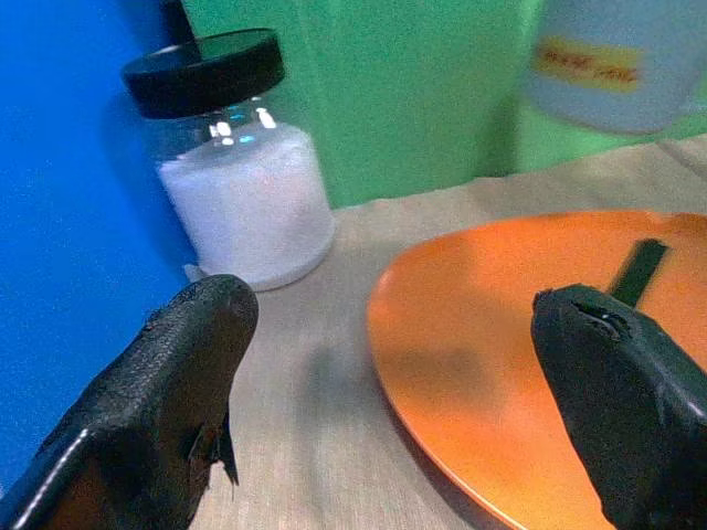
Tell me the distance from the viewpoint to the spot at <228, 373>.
About 8.5 centimeters
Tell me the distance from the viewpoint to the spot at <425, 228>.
About 36.2 centimeters
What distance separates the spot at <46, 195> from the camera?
About 22.5 centimeters
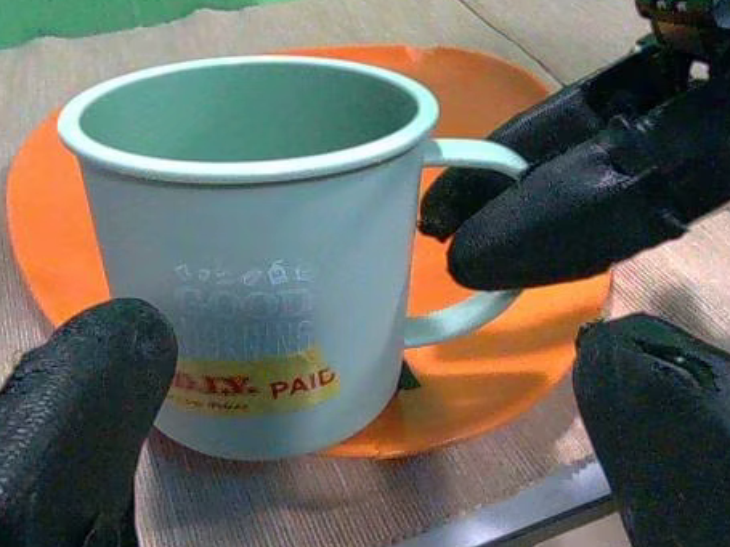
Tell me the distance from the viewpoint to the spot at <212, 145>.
About 17.4 centimeters
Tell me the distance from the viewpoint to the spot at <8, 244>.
About 24.5 centimeters
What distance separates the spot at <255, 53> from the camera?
About 37.6 centimeters
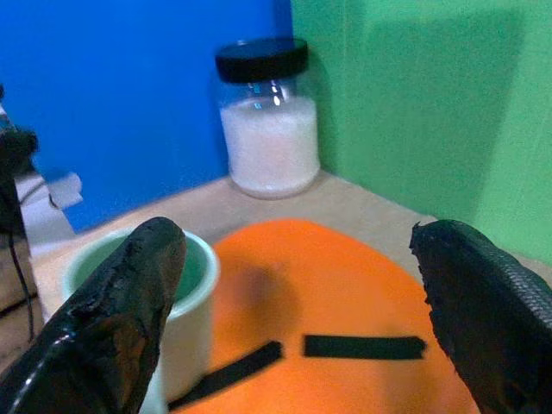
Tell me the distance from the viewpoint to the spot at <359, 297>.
About 26.5 centimeters
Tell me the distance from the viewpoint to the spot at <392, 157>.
About 35.1 centimeters
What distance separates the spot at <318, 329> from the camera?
About 25.0 centimeters
